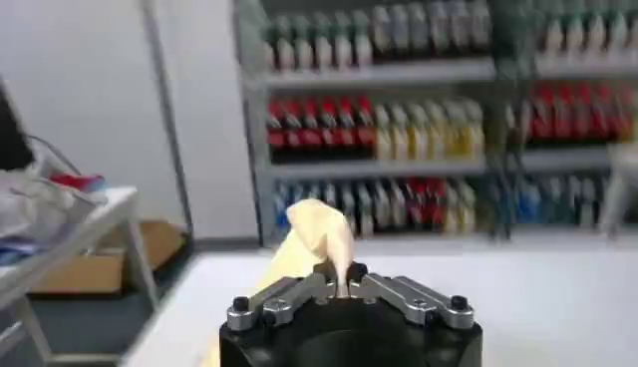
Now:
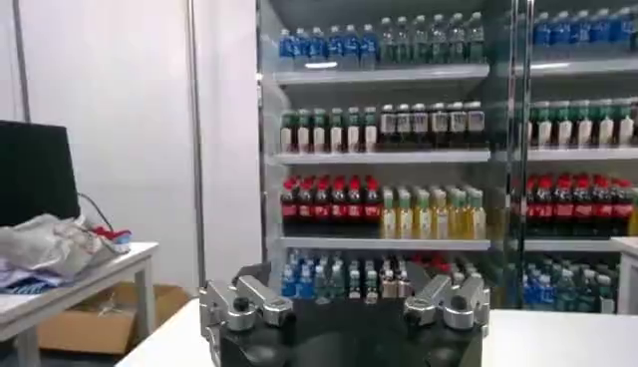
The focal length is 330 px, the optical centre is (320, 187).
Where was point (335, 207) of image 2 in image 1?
[327, 134]
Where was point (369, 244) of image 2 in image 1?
[363, 172]
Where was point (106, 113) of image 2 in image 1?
[36, 26]
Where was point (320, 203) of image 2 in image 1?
[310, 131]
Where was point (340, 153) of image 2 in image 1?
[329, 71]
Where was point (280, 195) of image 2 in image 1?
[266, 122]
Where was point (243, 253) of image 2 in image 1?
[229, 180]
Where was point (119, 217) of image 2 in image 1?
[80, 155]
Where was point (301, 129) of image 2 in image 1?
[283, 43]
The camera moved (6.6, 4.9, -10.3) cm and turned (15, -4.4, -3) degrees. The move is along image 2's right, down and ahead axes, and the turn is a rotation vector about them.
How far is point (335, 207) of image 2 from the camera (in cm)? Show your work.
Same point in image 1: (327, 134)
Lens distortion: small
Without the rotation = (327, 134) rotated by (-15, 4.4, 3) degrees = (353, 222)
Parallax in x = 353 - 335 = 18 px
Pixels from centre = 353 - 320 = 33 px
Depth = (focal length · move right - pixels from centre · move ahead) / parallax = (330 · 6.6 - 33 · (-10.3)) / 18 = (2178 - (-339.9)) / 18 = 2517.9 / 18 = 139.9 cm
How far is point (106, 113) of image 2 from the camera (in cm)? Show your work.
Same point in image 1: (36, 26)
Lens distortion: small
Without the rotation = (36, 26) rotated by (-15, 4.4, 3) degrees = (104, 117)
Parallax in y = 117 - 113 = 4 px, too small to triangulate
Depth by eye ≈ 222.8 cm
